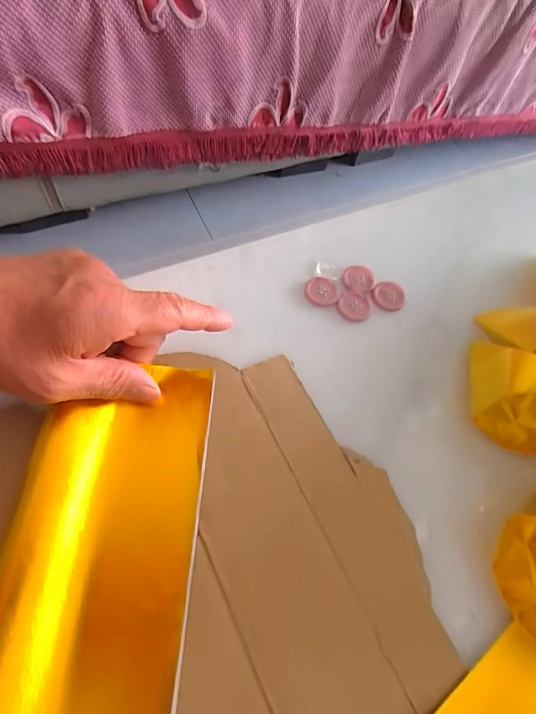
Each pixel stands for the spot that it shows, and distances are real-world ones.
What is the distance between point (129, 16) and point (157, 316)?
1.881 feet

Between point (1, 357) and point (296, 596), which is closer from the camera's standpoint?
point (1, 357)

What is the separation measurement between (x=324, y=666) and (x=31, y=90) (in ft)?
2.393

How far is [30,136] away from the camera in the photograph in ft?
1.957

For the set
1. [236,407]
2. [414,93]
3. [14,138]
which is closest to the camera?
[236,407]

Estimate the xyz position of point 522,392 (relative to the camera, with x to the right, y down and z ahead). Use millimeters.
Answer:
(165, 23, 262)

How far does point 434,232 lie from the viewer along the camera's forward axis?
398mm

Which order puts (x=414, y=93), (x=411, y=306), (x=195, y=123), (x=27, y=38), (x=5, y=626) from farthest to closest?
(x=414, y=93), (x=195, y=123), (x=27, y=38), (x=411, y=306), (x=5, y=626)

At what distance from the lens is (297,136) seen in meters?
0.769

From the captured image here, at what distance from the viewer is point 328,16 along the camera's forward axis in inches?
25.64

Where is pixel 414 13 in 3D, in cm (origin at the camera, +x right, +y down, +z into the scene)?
(24.8, -58.4, 68.8)

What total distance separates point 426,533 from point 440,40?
0.898 metres

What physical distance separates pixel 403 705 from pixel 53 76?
75.5 centimetres

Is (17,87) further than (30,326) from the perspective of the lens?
Yes

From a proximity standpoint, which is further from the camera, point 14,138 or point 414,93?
point 414,93

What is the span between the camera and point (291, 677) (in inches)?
7.71

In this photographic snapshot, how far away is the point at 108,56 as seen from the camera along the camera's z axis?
1.905ft

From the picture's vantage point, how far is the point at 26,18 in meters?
0.515

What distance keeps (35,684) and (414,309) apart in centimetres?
30.1

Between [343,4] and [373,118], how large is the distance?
0.687ft

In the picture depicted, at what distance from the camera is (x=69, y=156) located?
64.3 centimetres

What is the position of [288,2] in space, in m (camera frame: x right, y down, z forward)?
(0.031, -0.524, 0.598)

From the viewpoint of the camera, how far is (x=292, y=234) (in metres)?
0.326
